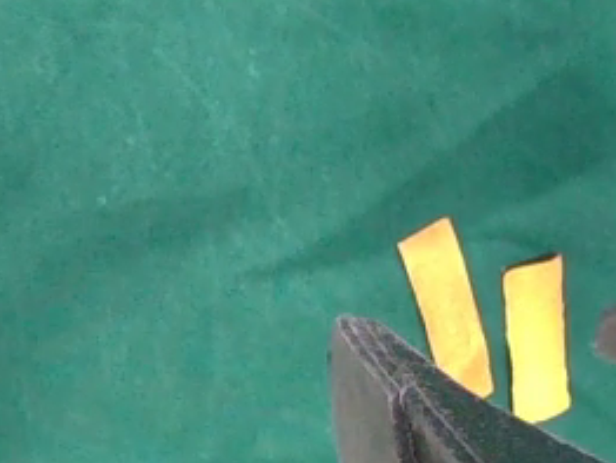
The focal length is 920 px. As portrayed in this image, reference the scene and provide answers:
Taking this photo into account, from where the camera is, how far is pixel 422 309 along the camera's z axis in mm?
286

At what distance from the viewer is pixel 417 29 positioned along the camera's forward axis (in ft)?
0.87

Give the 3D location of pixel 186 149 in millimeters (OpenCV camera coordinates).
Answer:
(-31, -21, 233)

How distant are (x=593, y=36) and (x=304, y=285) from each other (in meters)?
0.13

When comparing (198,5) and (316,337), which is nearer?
(198,5)

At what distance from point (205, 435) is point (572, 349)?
13.9 centimetres

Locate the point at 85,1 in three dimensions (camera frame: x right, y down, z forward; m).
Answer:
(-0.052, -0.054, 0.212)

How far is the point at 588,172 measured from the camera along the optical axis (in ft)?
1.03

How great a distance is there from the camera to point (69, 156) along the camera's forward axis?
0.22 metres

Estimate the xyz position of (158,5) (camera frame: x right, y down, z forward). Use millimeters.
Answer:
(-37, -55, 222)

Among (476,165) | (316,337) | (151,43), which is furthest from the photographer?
(476,165)

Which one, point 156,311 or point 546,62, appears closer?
point 156,311

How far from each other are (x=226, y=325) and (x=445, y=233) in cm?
7.6

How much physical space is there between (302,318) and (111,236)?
64 millimetres

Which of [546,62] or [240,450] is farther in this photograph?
[546,62]

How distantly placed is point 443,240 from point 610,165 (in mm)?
72

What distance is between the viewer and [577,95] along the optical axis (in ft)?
1.00

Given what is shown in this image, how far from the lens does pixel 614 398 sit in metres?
0.34

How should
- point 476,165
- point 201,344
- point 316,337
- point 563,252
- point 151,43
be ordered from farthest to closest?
1. point 563,252
2. point 476,165
3. point 316,337
4. point 201,344
5. point 151,43

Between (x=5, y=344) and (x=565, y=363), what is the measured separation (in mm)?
194

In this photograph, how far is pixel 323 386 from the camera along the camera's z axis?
271mm

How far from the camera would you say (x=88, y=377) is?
0.752ft

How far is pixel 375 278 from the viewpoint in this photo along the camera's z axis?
0.899 ft
